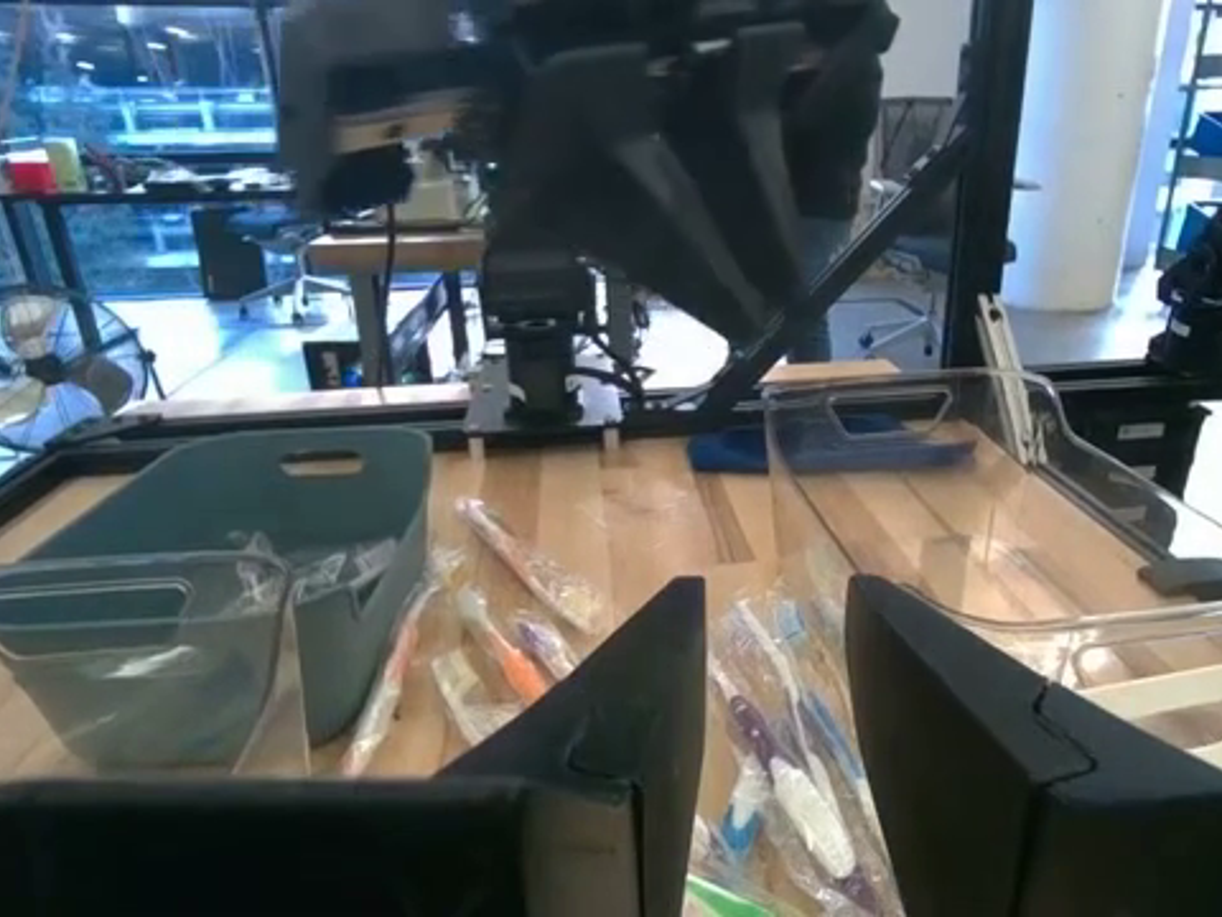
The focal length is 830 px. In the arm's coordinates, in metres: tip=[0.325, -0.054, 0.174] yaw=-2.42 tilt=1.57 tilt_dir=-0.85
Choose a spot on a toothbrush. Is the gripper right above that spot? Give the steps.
Toothbrush: at (512, 661)
Where the gripper would land: below the image
Error right in the image ≈ -0.111 m
Error up in the image ≈ 0.246 m
Image right, in the arm's axes = (cos(yaw), sin(yaw)) = (cos(-2.42), sin(-2.42)) = (-0.751, -0.661)
Image up, in the arm's axes = (-sin(yaw), cos(yaw)) = (0.661, -0.751)
Move = error right × image right + error up × image up = -0.111 × (-0.751, -0.661) + 0.246 × (0.661, -0.751) = (0.246, -0.111) m
Target = tip + move = (0.325, -0.054) + (0.246, -0.111) = (0.571, -0.165) m
Length of the move = √(0.246² + (-0.111)²) = 0.270 m
Lined up (within 0.02 m)? 0.270 ≥ 0.02, so no
